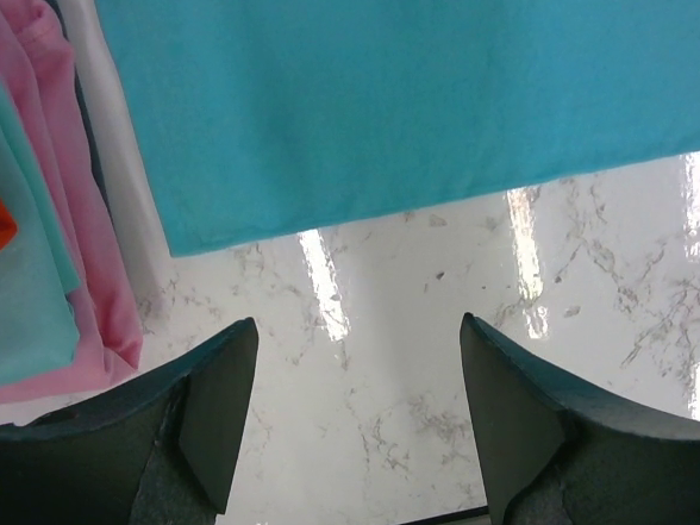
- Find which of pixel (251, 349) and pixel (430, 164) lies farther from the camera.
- pixel (430, 164)
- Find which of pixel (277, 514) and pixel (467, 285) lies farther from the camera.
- pixel (277, 514)
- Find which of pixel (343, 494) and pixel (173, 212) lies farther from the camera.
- pixel (343, 494)
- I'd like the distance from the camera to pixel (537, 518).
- 82 mm
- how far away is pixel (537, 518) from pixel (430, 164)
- 201 mm
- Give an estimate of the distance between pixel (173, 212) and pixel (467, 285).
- 175 mm
